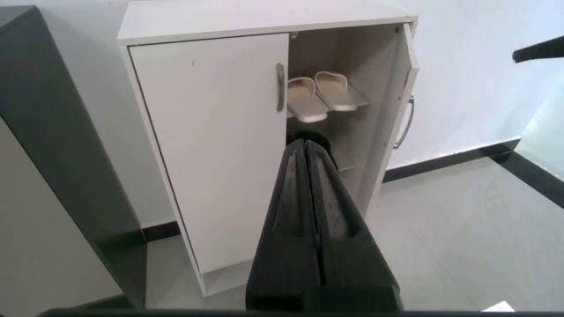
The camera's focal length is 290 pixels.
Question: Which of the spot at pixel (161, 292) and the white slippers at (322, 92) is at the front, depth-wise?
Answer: the white slippers at (322, 92)

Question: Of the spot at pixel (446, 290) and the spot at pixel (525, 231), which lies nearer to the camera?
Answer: the spot at pixel (446, 290)

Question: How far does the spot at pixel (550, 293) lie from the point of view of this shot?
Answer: roughly 108.9 cm

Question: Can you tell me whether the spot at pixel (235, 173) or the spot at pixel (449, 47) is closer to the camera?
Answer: the spot at pixel (235, 173)

